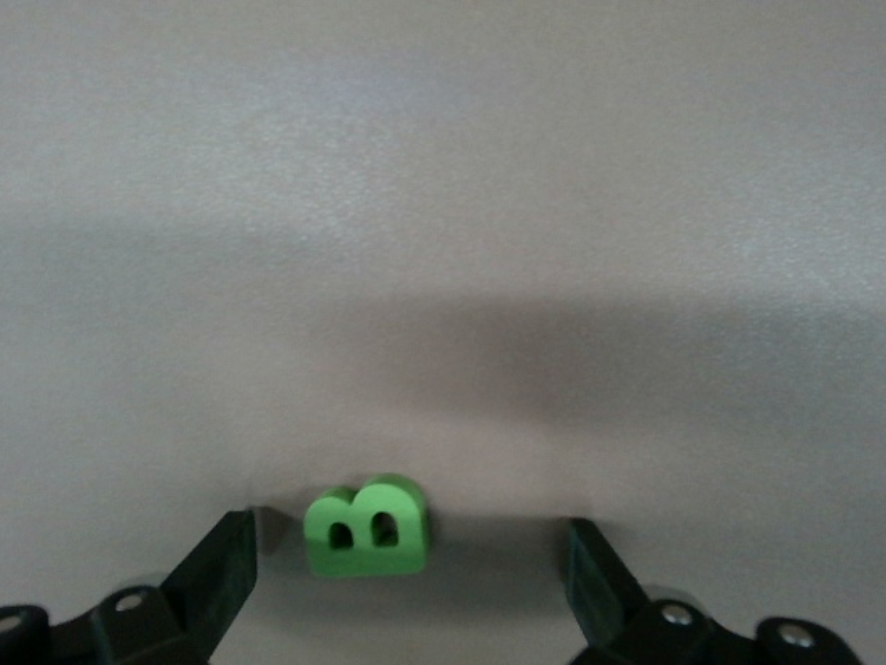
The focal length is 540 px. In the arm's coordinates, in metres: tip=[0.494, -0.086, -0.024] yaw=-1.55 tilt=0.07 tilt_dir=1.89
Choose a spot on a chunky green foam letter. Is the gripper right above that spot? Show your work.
Chunky green foam letter: at (367, 532)
Spot straight below the gripper: (413, 541)
Gap right in the image ~ -0.009 m
Gap up in the image ~ 0.015 m
Image right, in the arm's axes = (cos(yaw), sin(yaw)) = (cos(-1.55), sin(-1.55)) = (0.021, -1.000)
Image up, in the arm's axes = (-sin(yaw), cos(yaw)) = (1.000, 0.021)
Move = gap right * image right + gap up * image up = -0.009 * (0.021, -1.000) + 0.015 * (1.000, 0.021) = (0.015, 0.009) m
Goal = tip + move = (0.494, -0.086) + (0.015, 0.009) = (0.509, -0.077) m
Length of the move = sqrt(0.015**2 + 0.009**2) = 0.017 m
Lined up (within 0.02 m)? 0.017 < 0.02, so yes
